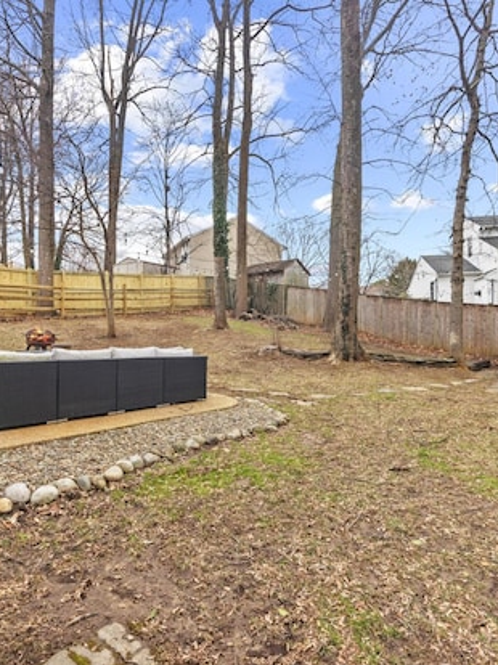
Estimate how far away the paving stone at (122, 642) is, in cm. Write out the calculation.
Edges: (103, 627), (136, 653)
Actual size ≈ 16.0 cm
Size in the image = √((136 − 103)² + (653 − 627)²) = 42 px
Focal length ≈ 430 px
Distance = focal length × actual size ÷ size in the image = 430 × 16.0 ÷ 42 = 163.8 cm
